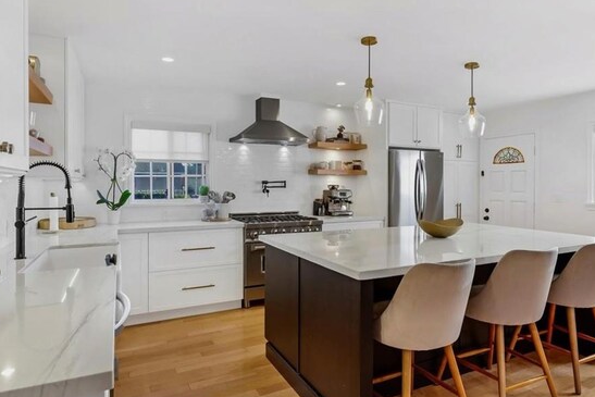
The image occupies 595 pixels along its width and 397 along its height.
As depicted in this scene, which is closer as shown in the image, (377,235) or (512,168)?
(377,235)

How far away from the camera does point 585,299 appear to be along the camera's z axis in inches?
89.9

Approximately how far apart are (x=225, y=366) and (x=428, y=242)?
1690 millimetres

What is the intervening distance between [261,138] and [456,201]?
124 inches

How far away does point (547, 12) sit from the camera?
2.28 meters

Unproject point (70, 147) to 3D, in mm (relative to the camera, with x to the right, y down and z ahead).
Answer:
(-1693, -385, 2867)

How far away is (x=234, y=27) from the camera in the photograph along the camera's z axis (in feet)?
8.56

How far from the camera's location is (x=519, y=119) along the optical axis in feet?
16.5

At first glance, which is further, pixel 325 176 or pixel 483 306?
pixel 325 176

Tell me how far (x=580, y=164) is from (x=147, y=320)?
510cm

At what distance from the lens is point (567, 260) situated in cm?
274

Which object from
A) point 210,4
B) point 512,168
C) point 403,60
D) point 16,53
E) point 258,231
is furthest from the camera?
point 512,168

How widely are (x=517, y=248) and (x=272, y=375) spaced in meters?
1.79

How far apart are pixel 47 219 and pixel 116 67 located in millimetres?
1483

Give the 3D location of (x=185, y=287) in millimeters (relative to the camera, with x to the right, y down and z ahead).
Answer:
(-1114, 887, 3832)

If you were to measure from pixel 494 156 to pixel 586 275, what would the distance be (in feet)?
11.6

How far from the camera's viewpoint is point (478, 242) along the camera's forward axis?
8.25ft

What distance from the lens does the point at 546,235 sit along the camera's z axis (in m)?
2.82

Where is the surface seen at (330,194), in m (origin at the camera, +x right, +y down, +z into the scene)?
(0.44, -0.06, 4.98)

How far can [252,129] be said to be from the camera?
437cm

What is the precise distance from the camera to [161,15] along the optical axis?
8.01 feet

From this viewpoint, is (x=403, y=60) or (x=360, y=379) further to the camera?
(x=403, y=60)

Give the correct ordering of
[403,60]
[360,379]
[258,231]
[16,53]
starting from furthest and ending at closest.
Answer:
1. [258,231]
2. [403,60]
3. [360,379]
4. [16,53]
